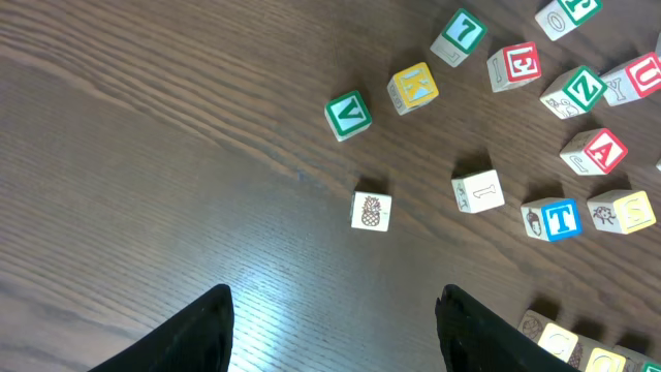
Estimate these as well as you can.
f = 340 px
If y increases upward from the bottom of the image, is the y of the pineapple block seen at (370, 208) minus the y of the red-lettered cube seen at (512, 65) positive or negative?
Negative

Suppose the red-lettered cube seen at (512, 65) was accidentally set down in the pineapple block seen at (370, 208)'s spot. To return it, should it go left or right in this view?
Right

Sweeping a vertical line from the image's left edge toward its right, would it reach the red-lettered cube seen at (512, 65) before the pineapple block seen at (370, 208)?
No

